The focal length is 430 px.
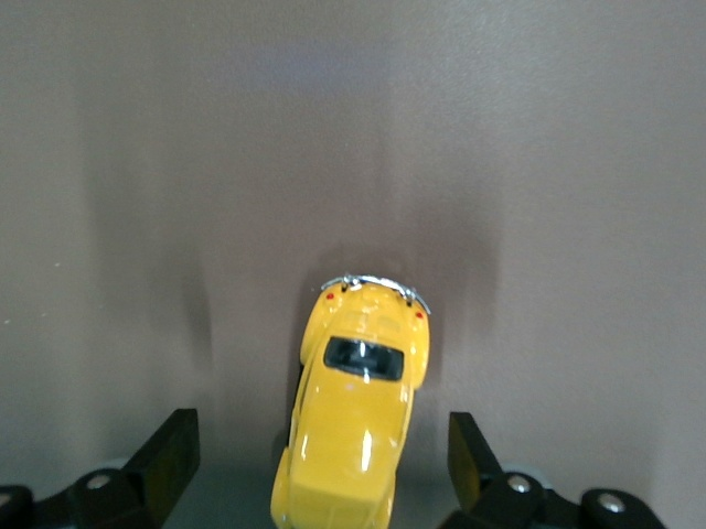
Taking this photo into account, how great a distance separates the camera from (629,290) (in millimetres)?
163

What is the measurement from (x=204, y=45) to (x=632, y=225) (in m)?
0.173

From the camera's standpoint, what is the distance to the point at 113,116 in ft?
0.534

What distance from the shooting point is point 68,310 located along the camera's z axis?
177 millimetres

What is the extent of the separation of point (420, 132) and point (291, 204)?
5.5cm

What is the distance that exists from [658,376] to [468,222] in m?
0.098

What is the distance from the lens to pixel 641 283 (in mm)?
162

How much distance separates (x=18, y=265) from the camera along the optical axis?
175 millimetres

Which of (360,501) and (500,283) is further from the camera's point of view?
(500,283)

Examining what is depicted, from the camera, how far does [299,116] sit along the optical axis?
159mm

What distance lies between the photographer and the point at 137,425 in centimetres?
18.4

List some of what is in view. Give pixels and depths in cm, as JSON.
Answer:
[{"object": "car", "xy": [356, 407], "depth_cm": 13.7}]

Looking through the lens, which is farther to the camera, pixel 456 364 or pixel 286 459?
pixel 456 364

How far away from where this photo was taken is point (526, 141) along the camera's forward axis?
156 millimetres

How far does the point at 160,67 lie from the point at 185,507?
186 millimetres

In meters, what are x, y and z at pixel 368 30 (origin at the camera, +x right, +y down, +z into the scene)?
(0.005, -0.085, 0.153)

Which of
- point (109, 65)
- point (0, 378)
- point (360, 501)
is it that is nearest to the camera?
point (360, 501)

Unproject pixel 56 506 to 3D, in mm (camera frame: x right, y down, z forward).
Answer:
(-72, 58, 102)
